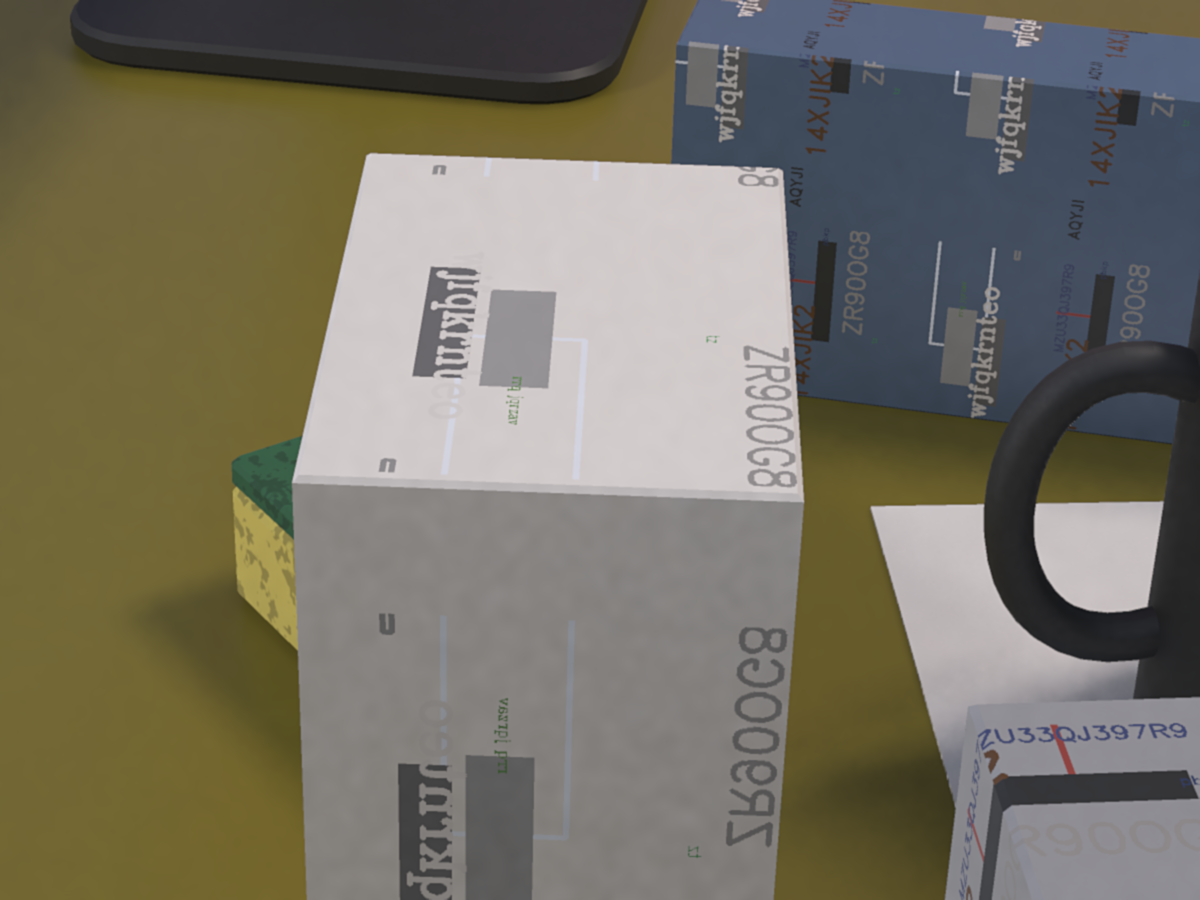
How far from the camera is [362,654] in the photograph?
1.229ft

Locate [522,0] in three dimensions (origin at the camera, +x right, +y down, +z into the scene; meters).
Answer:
(-0.024, -0.140, 0.873)

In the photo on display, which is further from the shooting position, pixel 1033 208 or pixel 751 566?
pixel 1033 208

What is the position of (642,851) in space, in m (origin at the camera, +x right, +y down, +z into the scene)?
(0.006, 0.056, 0.391)

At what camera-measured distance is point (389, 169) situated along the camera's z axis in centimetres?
43.8

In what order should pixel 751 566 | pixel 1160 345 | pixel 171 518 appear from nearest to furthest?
pixel 751 566
pixel 1160 345
pixel 171 518

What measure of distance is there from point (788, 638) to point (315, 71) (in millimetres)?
495

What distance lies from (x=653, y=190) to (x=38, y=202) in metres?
0.372

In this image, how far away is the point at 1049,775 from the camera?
0.279 m

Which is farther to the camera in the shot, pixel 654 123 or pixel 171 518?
pixel 654 123

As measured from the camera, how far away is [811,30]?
65.5 cm

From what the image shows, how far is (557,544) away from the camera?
365 millimetres

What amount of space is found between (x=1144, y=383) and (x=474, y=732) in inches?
7.61

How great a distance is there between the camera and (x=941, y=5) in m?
0.905

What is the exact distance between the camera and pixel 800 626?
1.986 feet

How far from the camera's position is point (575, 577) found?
367 mm

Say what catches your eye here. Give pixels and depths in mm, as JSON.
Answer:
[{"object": "mug", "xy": [1178, 548], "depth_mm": 543}]

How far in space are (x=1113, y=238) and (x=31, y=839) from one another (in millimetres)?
282
